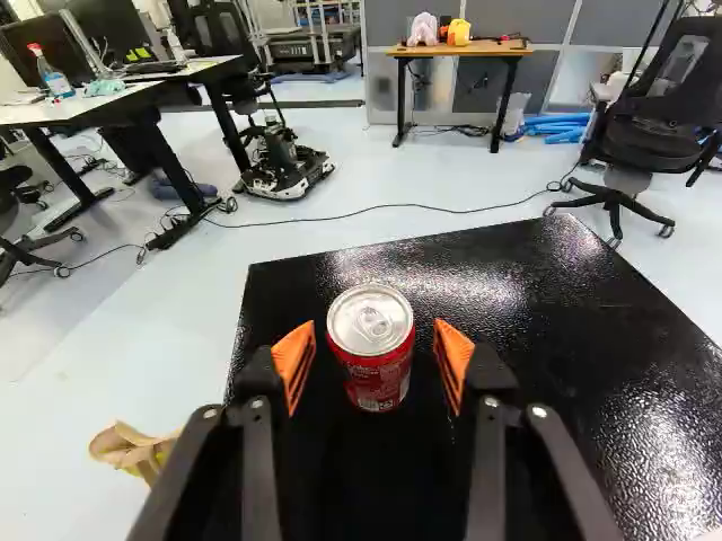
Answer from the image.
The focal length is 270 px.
Input: What distance separates the red can located at (372, 365) from the spot at (621, 434)? Tell me briefly.
Output: roughly 0.213 m
Input: What distance separates the spot at (451, 200) from the spot at (357, 140)? Tell me briefly.
Output: roughly 1.355 m
Input: What distance separates the spot at (517, 267) from the spot at (500, 271)? Tell me briefly.
Output: roughly 0.023 m
Input: What distance separates the spot at (114, 211) from the spot at (552, 160)? Tell me briefly.
Output: roughly 3.502 m
Input: checking depth order, the spot at (451, 200) or the red can located at (372, 365) nearer the camera? Answer in a sentence.
Output: I'd say the red can located at (372, 365).
